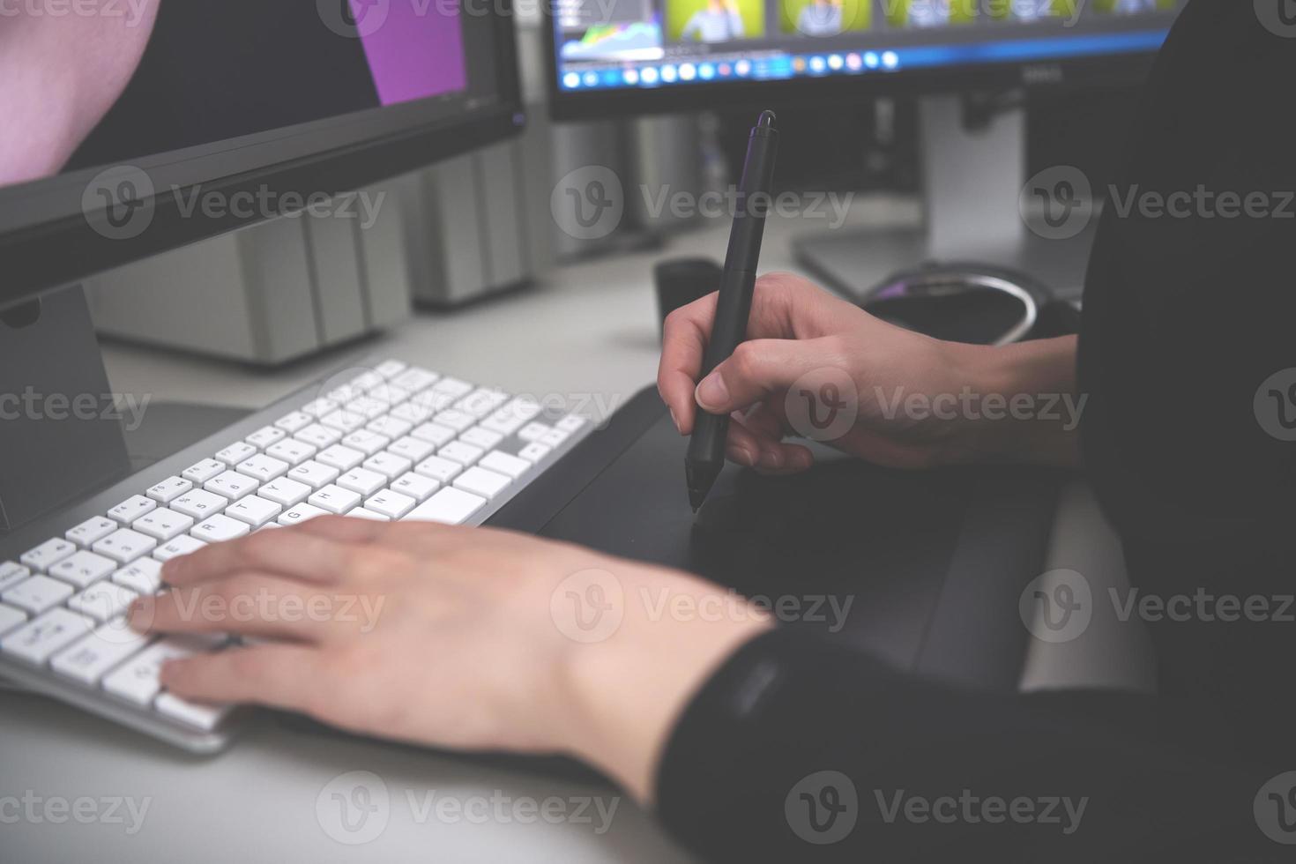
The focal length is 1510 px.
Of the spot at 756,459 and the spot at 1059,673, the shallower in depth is the spot at 1059,673.
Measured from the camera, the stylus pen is 22.2 inches away.
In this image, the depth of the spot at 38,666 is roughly 17.1 inches.
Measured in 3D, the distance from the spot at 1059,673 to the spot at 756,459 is 5.6 inches.
